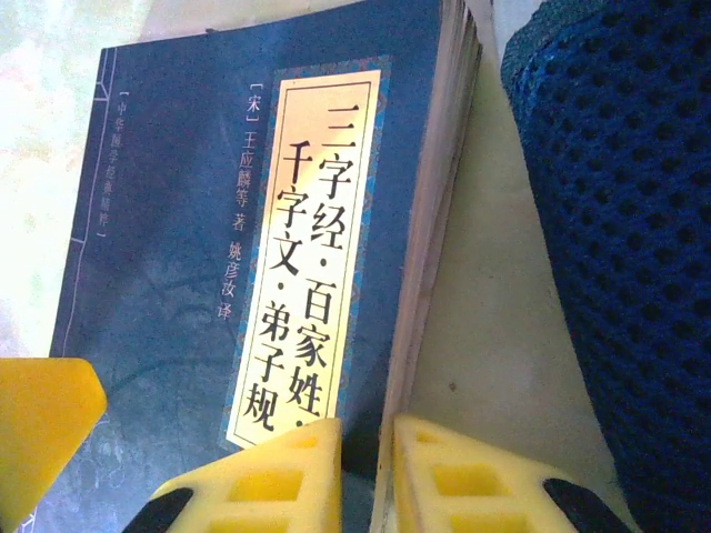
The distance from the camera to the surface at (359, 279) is 8.9 centimeters.
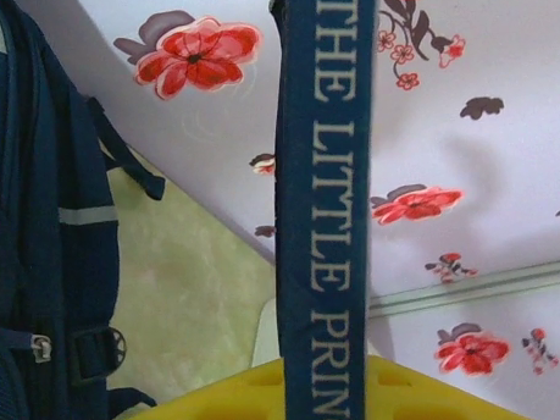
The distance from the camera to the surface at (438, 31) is 38.4 centimeters.
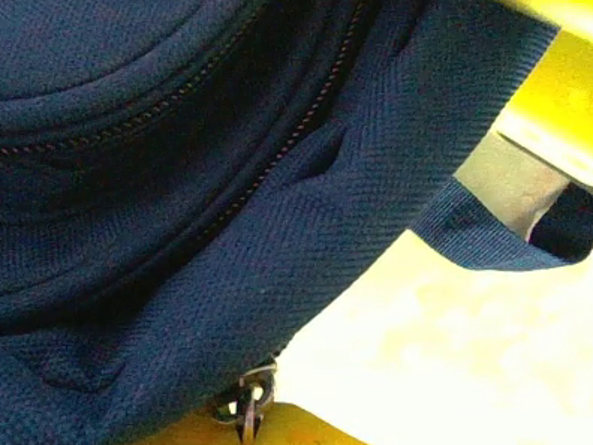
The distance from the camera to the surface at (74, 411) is 7.0 centimeters.
